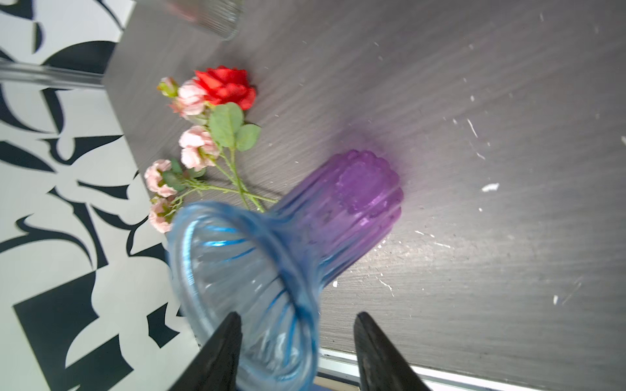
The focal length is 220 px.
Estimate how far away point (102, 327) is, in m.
0.555
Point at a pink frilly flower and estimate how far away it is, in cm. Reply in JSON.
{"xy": [201, 151], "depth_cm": 38.8}
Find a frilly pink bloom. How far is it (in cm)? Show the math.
Position in the image: (161, 165)
Edges: (155, 161), (163, 196)
Apparent size = √((163 - 155)² + (196 - 161)²) = 36 px
Physical size ≈ 7.5 cm
Distance = focal length × physical size / apparent size = 220 × 7.5 / 36 = 45.8 cm
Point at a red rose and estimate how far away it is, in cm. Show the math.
Position in the image: (225, 84)
Edges: (195, 81), (255, 92)
Apparent size = √((255 - 195)² + (92 - 81)²) = 61 px
Physical size ≈ 8.4 cm
Distance = focal length × physical size / apparent size = 220 × 8.4 / 61 = 30.3 cm
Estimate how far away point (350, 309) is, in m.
0.345
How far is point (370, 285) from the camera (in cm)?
31.5
